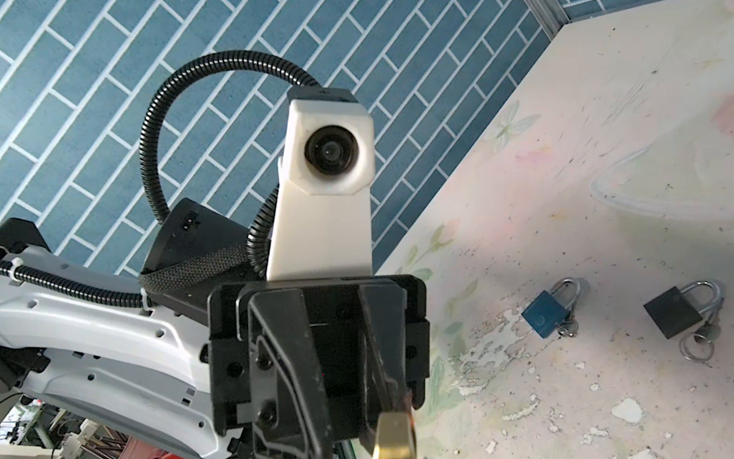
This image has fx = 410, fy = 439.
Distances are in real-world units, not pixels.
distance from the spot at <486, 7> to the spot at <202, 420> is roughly 76.3 cm
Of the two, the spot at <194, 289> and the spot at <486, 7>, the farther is the spot at <486, 7>.
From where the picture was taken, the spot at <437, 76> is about 77.0 cm away.
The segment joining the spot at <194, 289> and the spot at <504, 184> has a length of 47.5 cm.
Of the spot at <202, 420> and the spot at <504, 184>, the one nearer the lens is the spot at <202, 420>.
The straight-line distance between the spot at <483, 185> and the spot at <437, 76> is 23.9 cm.
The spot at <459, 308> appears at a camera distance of 52.1 cm.
